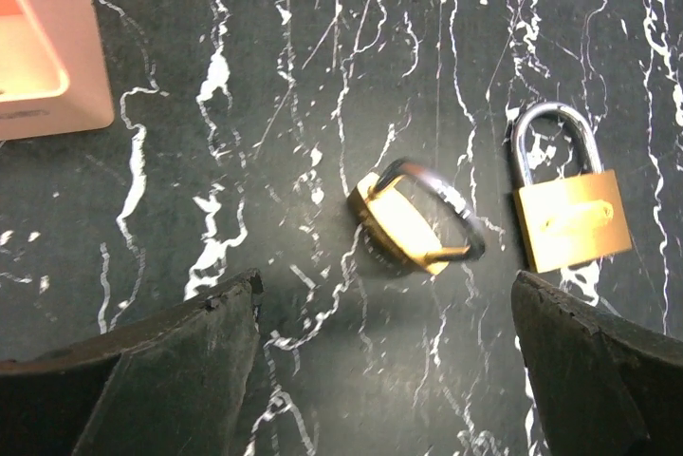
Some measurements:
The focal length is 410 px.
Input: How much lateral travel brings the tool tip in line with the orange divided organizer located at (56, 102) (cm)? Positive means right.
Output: -14
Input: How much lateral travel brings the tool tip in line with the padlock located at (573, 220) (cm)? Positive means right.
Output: +11
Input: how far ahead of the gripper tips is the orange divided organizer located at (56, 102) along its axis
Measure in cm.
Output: 7
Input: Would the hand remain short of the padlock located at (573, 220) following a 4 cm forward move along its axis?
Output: yes
